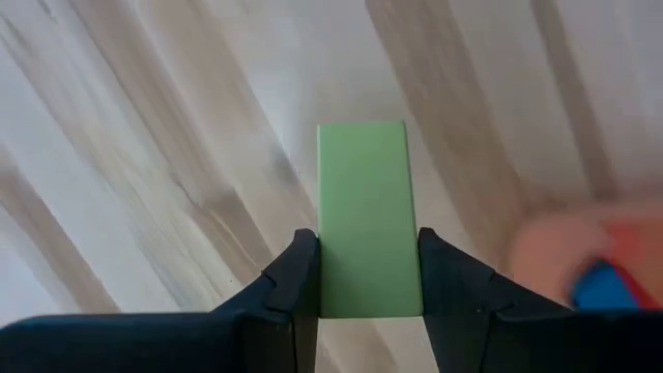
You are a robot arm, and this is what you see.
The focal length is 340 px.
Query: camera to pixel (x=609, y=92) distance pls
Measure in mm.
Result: 212 mm from the camera.
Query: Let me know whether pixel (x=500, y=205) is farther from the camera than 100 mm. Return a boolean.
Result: True
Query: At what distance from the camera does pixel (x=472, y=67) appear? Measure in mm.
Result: I'd say 212 mm.
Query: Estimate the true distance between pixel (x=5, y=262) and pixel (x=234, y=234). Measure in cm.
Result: I'd say 17.3 cm.
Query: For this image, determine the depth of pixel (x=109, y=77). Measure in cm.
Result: Maybe 21.8 cm.
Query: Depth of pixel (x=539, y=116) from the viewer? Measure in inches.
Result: Around 8.5 in.
